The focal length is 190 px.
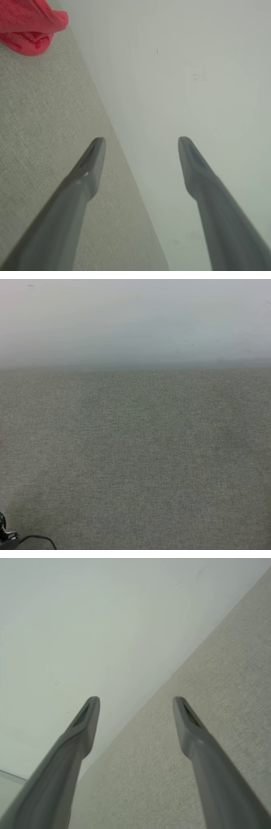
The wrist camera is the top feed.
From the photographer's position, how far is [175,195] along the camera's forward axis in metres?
0.772

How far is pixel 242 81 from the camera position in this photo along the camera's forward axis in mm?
549

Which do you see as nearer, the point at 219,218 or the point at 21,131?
the point at 219,218

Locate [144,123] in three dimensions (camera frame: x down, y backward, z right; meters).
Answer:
(-0.043, -0.646, 0.033)

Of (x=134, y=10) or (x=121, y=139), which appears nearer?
(x=134, y=10)

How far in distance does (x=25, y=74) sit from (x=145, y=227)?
0.420m

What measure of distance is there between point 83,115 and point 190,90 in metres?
0.390

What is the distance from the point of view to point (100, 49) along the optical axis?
0.557m

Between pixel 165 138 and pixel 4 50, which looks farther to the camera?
pixel 165 138

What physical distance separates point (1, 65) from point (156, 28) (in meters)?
0.450

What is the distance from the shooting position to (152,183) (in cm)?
75.7

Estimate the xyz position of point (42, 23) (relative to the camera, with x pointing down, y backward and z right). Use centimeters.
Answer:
(-10.4, -16.9, -8.7)

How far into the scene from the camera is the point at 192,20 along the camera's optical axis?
0.496 meters

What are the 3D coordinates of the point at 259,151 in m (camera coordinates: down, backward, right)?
(0.058, -0.641, 0.454)

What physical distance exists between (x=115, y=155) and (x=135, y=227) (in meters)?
0.162

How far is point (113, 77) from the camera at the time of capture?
58.9cm

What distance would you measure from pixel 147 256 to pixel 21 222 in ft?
1.162

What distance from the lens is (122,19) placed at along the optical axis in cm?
51.6

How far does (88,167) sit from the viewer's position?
0.267ft

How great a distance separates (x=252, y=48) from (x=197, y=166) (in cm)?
59.7

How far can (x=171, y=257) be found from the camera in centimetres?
94.5

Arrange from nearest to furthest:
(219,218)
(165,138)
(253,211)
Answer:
(219,218), (165,138), (253,211)

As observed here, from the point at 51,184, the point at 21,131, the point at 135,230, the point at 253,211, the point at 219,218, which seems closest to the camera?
the point at 219,218
